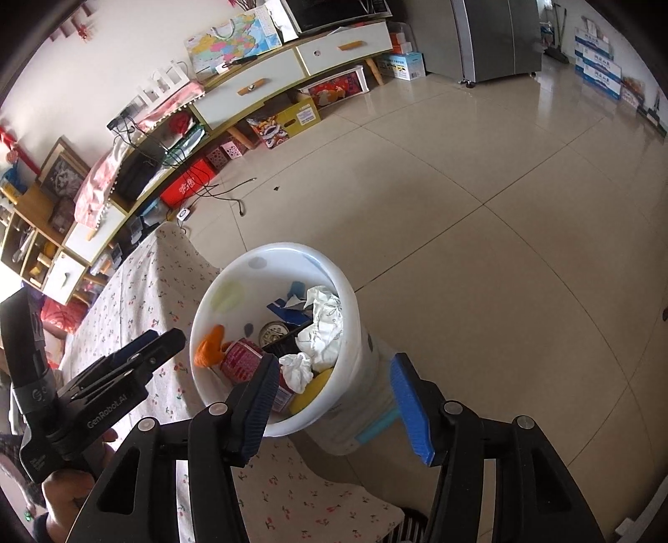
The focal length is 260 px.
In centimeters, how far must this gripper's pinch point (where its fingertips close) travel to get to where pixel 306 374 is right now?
11.9

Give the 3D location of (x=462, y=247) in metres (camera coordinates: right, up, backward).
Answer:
(0.284, 0.106, -0.521)

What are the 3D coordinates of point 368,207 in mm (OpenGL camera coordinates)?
(84, 227, -648)

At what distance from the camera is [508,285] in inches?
17.81

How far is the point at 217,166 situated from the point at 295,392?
1.187m

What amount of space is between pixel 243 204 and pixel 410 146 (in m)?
0.606

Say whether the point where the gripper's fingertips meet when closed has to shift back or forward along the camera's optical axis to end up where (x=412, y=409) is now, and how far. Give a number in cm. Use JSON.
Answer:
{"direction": "back", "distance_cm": 4.6}

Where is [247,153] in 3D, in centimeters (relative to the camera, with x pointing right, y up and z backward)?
(-41.3, 65.5, -102.0)

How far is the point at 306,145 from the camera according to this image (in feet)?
2.907

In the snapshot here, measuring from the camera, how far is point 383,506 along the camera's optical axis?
253 millimetres

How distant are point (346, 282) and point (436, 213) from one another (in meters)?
0.476

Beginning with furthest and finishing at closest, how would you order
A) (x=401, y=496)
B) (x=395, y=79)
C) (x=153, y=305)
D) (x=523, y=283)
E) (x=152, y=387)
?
(x=395, y=79) > (x=523, y=283) > (x=401, y=496) > (x=153, y=305) > (x=152, y=387)

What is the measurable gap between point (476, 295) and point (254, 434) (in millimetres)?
506

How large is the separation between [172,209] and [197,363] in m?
1.132

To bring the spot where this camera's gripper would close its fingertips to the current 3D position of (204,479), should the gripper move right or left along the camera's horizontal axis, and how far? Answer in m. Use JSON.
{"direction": "left", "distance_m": 0.034}

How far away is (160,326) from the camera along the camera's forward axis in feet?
0.864

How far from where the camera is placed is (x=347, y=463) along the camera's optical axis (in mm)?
411

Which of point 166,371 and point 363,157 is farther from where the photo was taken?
point 363,157

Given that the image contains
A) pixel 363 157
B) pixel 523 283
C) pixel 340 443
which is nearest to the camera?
pixel 340 443

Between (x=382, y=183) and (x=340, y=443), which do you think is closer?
(x=340, y=443)

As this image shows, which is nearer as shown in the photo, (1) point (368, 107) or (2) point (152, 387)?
(2) point (152, 387)

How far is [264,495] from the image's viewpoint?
0.188m

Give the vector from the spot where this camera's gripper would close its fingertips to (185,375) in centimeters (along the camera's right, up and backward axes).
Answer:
(-15.9, -4.9, -9.9)

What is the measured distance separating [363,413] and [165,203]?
123.6cm

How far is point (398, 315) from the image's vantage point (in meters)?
0.505

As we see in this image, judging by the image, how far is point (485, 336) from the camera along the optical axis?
0.432 m

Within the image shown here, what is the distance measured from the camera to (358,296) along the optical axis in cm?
55.0
